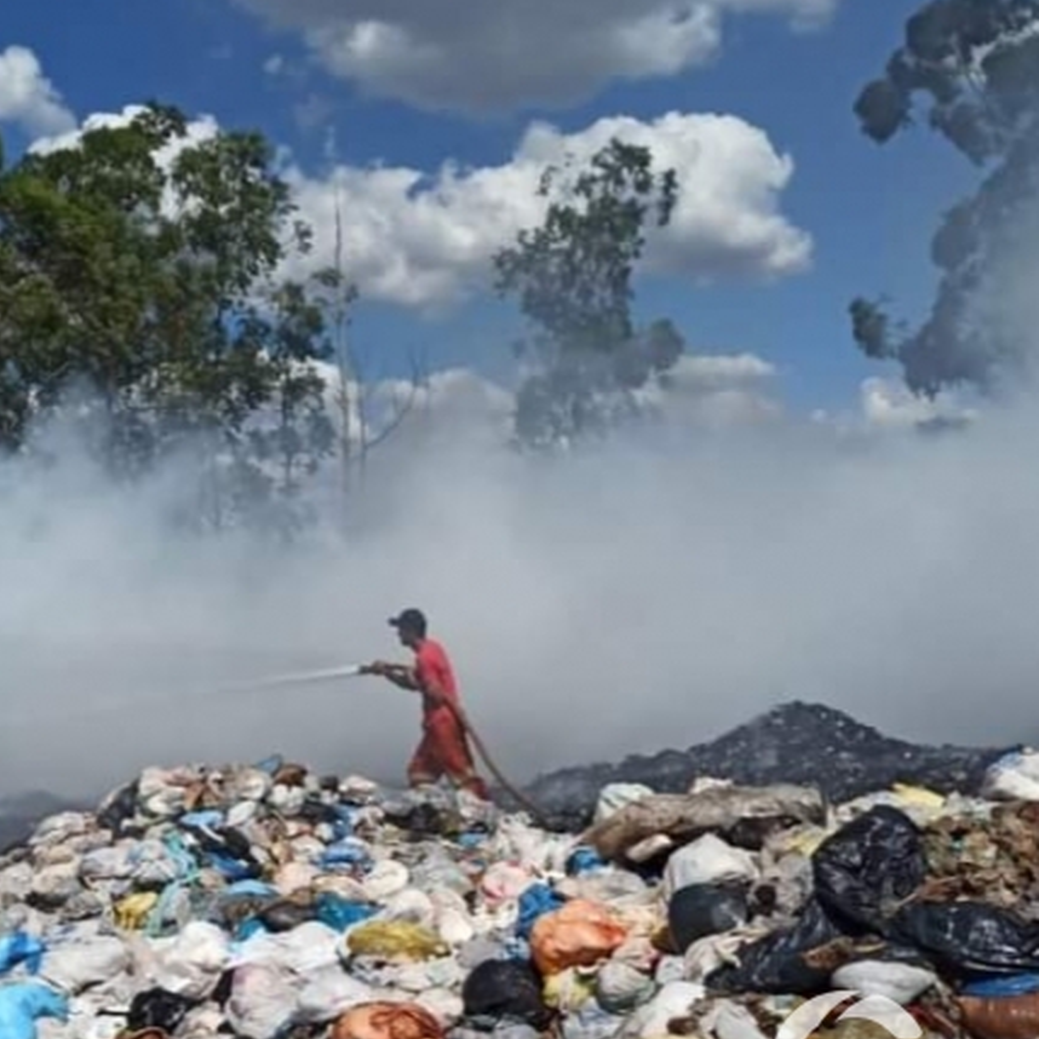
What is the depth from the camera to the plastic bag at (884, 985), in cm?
406.2
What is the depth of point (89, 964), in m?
5.801
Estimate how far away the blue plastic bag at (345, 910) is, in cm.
611.7
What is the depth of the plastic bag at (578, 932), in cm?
506.6
